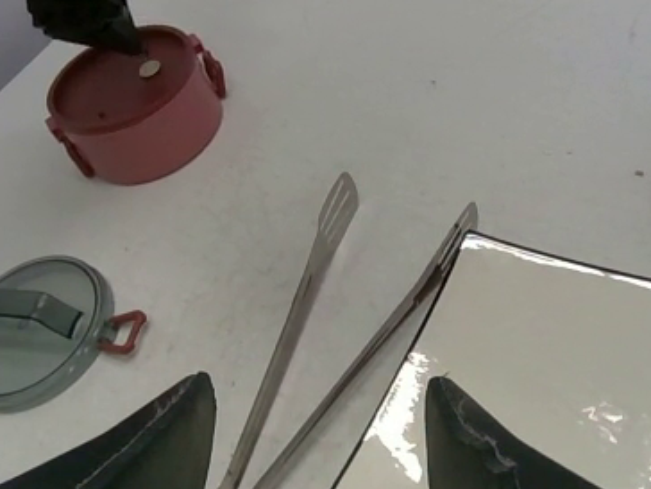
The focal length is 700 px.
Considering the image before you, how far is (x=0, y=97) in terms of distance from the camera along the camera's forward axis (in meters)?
0.845

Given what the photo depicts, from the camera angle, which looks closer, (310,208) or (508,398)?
(508,398)

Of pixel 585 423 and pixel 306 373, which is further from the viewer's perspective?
pixel 306 373

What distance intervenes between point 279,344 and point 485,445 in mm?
414

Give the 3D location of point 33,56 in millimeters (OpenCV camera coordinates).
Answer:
(-375, -239, 933)

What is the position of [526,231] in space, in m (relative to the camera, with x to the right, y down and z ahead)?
(0.148, -0.009, 0.514)

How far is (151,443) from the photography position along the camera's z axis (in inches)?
4.07

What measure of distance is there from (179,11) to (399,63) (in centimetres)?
31.3

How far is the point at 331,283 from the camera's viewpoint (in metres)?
0.534

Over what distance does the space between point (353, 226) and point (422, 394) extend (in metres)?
0.171

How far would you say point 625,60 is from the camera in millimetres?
597

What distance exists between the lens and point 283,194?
24.00 inches

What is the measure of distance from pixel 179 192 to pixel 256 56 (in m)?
0.188

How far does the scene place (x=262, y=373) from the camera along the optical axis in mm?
500

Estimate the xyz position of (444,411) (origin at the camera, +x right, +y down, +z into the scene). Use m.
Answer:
(0.021, 0.030, 0.124)

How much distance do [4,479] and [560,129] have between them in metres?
0.504

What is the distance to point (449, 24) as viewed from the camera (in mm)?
694

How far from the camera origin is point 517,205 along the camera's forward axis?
1.745ft

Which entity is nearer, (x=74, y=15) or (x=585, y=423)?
(x=585, y=423)

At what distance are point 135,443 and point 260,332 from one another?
42.3cm

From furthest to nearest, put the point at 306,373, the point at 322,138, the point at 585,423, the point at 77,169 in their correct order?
1. the point at 77,169
2. the point at 322,138
3. the point at 306,373
4. the point at 585,423

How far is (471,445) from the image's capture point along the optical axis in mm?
101

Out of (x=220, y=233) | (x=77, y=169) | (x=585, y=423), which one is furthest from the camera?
(x=77, y=169)
